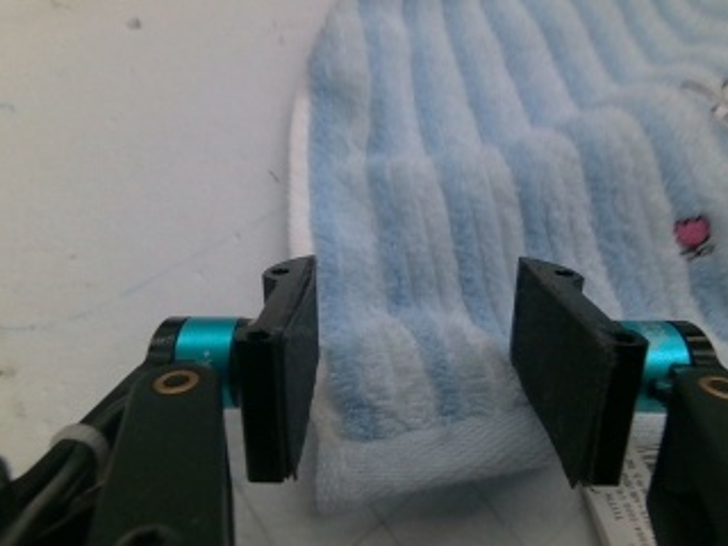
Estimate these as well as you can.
Question: How far into the scene is the towel at (x=433, y=376), counting from the camera?
Answer: roughly 9.7 cm

Question: What's the as-the-crow-flies distance from the towel at (x=433, y=376) to pixel (x=578, y=515)?
Answer: roughly 4.4 cm

Question: pixel (x=485, y=365) or pixel (x=717, y=149) nearer to camera
Answer: pixel (x=485, y=365)

Question: What distance separates pixel (x=353, y=269) from the camera?
Answer: roughly 11.6 cm

Question: Report the point-to-point distance between pixel (x=690, y=285) and pixel (x=717, y=149).
Answer: roughly 6.9 cm

Question: What's the depth to pixel (x=28, y=71)?
Answer: roughly 17.5 cm

Question: Find the distance between pixel (x=578, y=515) and the camera.
Answer: roughly 10.2 cm

